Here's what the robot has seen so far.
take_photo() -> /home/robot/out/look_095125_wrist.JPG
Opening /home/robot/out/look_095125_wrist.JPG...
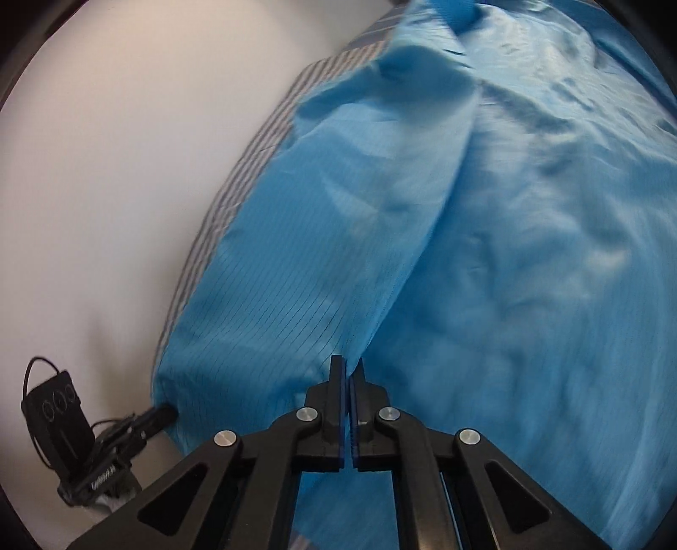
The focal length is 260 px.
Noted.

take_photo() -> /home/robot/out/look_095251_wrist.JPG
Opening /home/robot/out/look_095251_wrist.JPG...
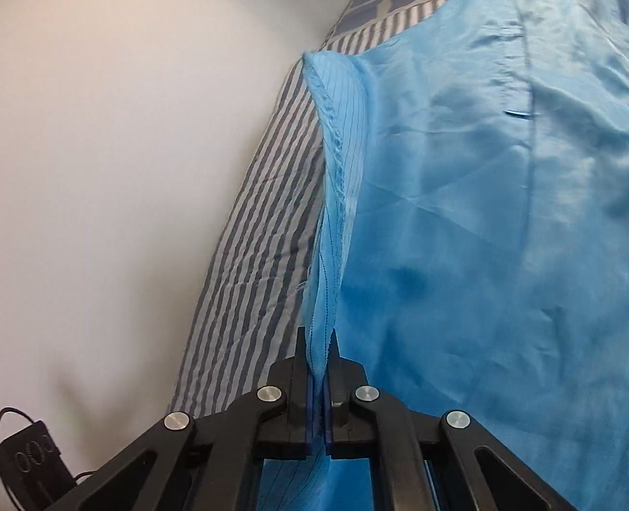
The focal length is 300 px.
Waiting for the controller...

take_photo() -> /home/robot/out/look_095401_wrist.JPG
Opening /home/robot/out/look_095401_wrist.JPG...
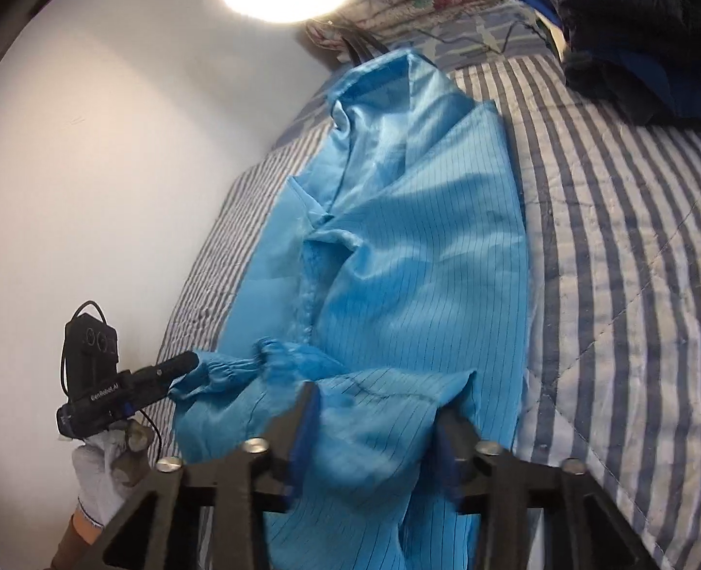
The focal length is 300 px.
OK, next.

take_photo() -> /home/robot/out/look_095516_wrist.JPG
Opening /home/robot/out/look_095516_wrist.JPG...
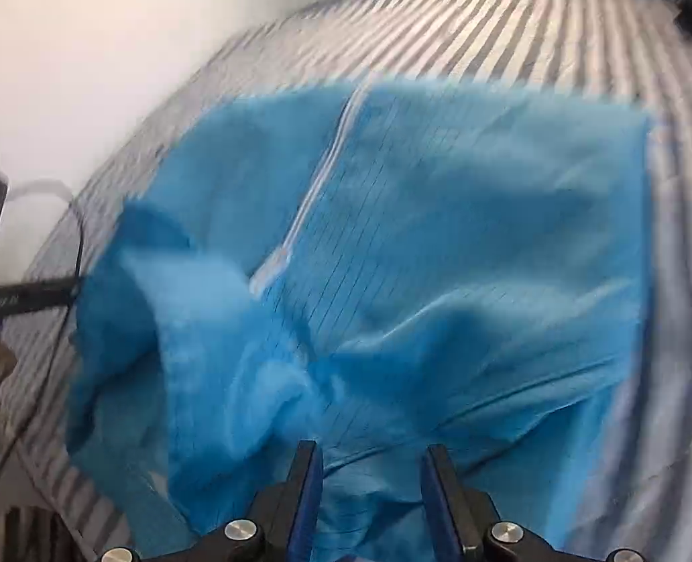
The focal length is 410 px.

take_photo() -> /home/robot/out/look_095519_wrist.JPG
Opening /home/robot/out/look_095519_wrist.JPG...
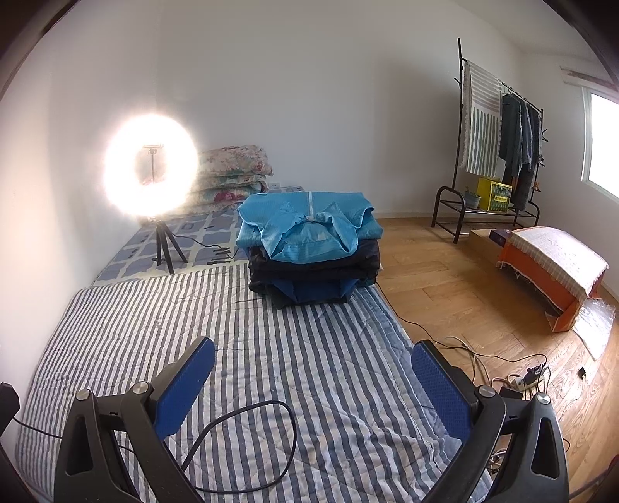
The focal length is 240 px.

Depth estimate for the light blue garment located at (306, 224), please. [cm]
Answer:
Around 49.6 centimeters
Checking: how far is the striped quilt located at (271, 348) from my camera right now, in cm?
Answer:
Around 43.2 centimeters
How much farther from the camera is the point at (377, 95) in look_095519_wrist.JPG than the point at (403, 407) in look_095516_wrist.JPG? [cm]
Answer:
135.9 centimeters
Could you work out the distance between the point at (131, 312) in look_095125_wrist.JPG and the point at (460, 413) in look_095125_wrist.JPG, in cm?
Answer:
Around 41.8 centimeters
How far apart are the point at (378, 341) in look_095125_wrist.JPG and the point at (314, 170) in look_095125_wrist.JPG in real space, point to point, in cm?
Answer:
Around 13.0 centimeters
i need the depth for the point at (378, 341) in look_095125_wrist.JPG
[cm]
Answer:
Around 13.8 centimeters
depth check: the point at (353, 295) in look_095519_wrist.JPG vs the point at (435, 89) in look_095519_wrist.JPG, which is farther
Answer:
The point at (435, 89) in look_095519_wrist.JPG
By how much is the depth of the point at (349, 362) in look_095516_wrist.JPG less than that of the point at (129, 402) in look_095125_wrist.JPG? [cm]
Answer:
15.0 centimeters
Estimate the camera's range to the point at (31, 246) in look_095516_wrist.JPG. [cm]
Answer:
Around 41.3 centimeters
